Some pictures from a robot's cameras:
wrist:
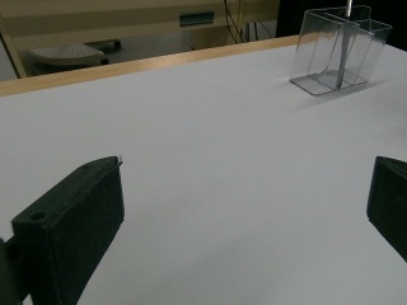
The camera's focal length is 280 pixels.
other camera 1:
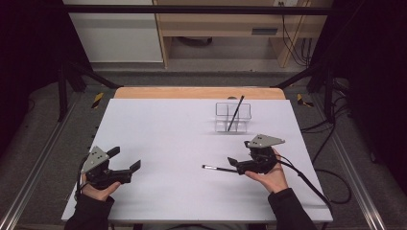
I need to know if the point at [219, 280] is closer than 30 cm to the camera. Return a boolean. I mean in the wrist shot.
True
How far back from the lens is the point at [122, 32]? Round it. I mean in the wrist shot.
Roughly 140 cm.
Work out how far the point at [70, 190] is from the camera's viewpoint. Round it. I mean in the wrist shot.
Roughly 7 cm.
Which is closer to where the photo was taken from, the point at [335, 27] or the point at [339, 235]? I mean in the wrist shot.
The point at [339, 235].
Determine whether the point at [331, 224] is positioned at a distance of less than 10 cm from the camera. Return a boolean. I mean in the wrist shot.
False
